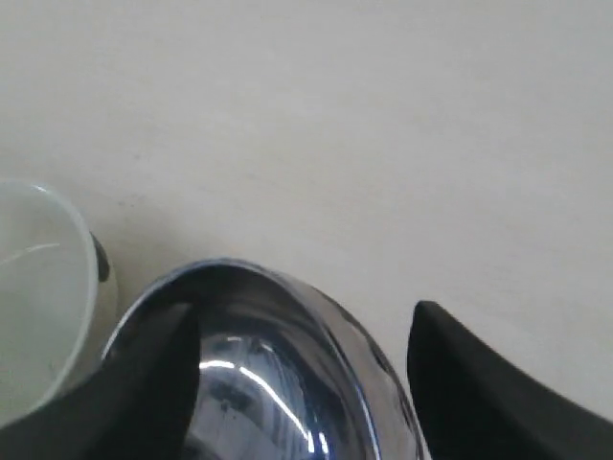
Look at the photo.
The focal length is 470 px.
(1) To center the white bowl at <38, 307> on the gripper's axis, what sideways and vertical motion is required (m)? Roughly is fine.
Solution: Go 0.15m left and 0.08m down.
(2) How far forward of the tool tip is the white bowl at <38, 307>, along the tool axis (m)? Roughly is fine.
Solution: Around 0.14m to go.
